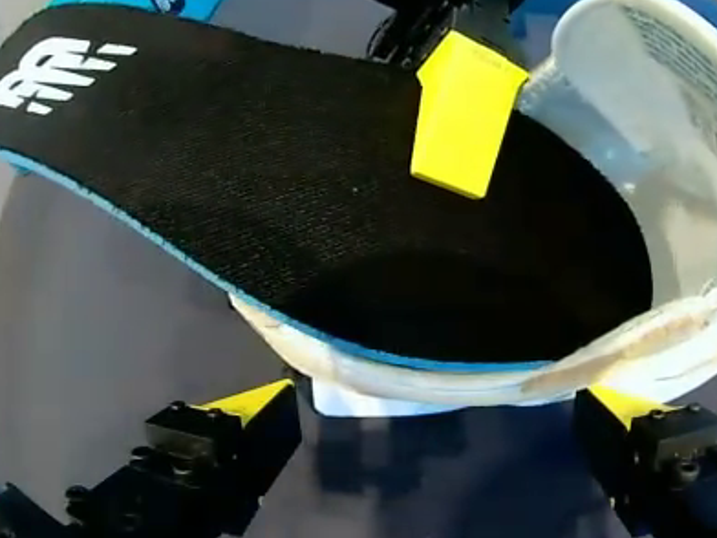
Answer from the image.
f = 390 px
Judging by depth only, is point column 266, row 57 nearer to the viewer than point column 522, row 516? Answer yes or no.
yes

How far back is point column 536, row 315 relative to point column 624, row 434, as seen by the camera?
23 millimetres

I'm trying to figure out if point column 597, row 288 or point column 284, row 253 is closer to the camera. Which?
point column 284, row 253

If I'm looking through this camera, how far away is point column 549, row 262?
95 millimetres

